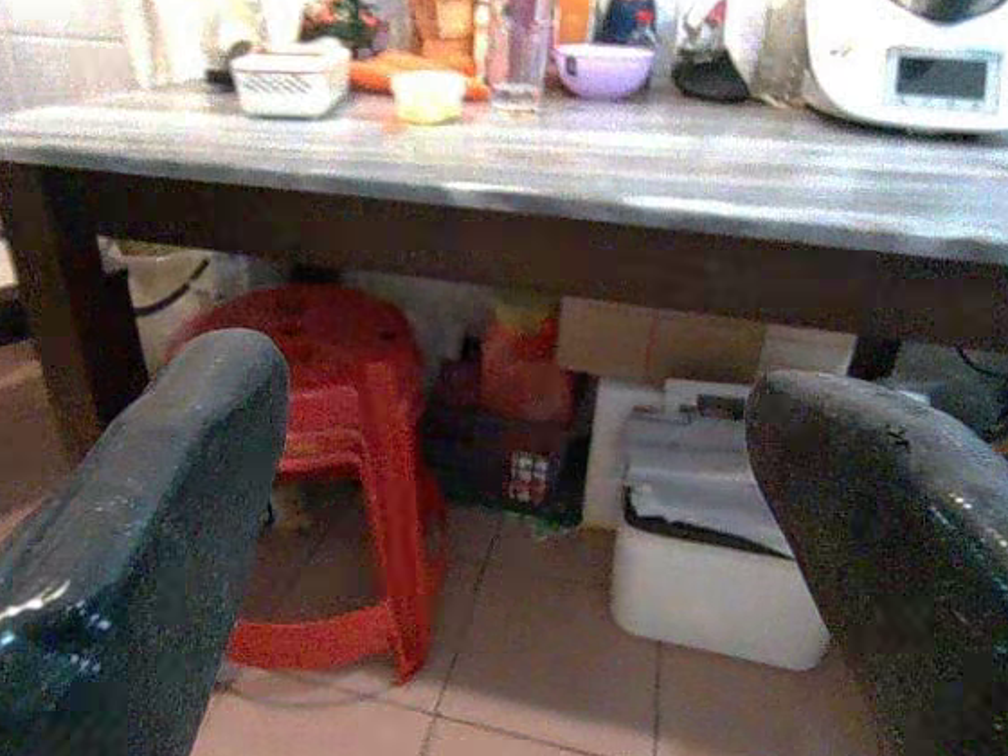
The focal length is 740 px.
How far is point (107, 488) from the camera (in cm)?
6.4
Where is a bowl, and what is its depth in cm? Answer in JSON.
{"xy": [594, 71], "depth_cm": 94.9}
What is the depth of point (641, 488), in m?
0.95
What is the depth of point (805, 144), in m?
0.76
